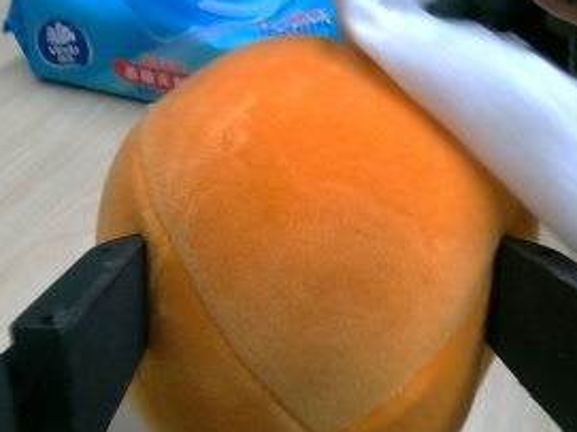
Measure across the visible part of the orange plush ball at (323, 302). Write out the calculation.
Physical size ≈ 8.5 cm
Edge pixels: (134, 129), (459, 427)
Size in pixels = √((459 − 134)² + (427 − 129)²) = 441 px
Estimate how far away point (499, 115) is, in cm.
9.5
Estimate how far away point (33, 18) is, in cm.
25.7
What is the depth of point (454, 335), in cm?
8.0
